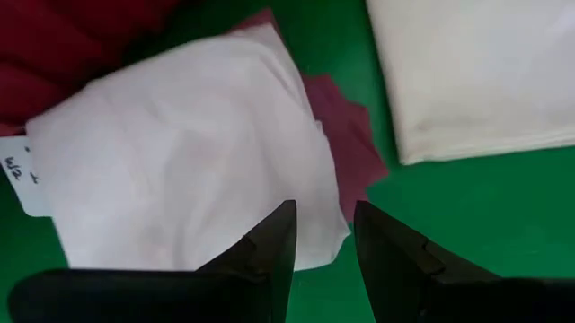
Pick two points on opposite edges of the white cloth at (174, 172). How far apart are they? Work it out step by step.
Real span: about 12.8 cm
Endpoints: (48, 203), (324, 137)
Apparent span = sqrt((324 - 48)^2 + (203 - 137)^2) = 284 px
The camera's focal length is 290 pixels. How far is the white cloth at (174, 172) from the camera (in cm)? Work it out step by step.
Depth = focal length * real span / apparent span = 290 * 12.8 / 284 = 13.1 cm
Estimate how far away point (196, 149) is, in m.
0.129
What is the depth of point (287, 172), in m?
0.134
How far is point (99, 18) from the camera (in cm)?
14.2
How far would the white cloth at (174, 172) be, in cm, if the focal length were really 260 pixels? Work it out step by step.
Depth = focal length * real span / apparent span = 260 * 12.8 / 284 = 11.7 cm
